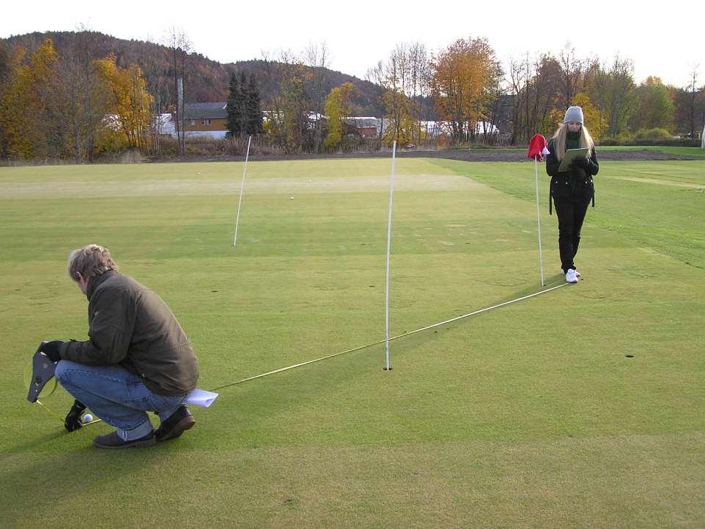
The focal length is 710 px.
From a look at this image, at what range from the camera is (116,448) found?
4758mm

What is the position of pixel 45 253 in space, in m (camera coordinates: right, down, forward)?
(-5.64, -0.20, 13.03)

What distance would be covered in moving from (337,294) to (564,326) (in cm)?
307

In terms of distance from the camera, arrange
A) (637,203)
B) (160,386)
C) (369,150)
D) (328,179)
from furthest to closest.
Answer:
(369,150), (328,179), (637,203), (160,386)

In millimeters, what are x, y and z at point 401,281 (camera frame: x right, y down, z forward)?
(705, 237, 10133)

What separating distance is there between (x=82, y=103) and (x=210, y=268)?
6649 cm

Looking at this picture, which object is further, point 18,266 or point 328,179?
point 328,179

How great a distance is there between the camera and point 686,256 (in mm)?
11430

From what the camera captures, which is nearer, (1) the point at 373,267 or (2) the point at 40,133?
(1) the point at 373,267

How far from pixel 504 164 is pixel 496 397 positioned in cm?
3215

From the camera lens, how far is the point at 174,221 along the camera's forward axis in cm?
1703

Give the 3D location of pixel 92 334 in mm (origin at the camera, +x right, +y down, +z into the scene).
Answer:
(-1633, 442, 4457)

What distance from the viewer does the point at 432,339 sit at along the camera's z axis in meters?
7.23

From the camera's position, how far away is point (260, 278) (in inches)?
415

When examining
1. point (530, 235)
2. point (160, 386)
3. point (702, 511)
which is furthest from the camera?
point (530, 235)

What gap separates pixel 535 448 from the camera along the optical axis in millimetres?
4660

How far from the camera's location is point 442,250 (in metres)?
12.6

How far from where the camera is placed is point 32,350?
23.0ft

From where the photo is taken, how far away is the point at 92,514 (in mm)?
3949

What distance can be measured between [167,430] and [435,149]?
2290 inches

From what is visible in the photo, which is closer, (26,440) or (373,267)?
(26,440)

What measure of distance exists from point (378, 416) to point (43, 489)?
2.28 meters

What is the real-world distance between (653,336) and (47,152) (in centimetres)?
7189
